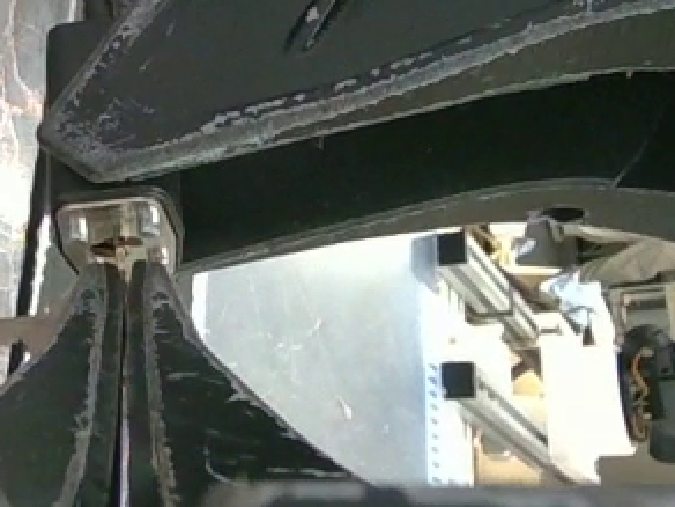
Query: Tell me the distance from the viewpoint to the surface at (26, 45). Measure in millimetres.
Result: 387 millimeters
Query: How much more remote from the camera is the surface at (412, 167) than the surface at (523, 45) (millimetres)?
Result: 43 millimeters
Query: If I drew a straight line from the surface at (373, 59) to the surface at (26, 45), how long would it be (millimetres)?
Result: 287 millimeters
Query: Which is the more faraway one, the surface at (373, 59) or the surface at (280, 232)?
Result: the surface at (280, 232)
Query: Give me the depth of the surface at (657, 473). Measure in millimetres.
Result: 1054 millimeters
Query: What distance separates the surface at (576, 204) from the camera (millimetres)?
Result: 182 millimeters
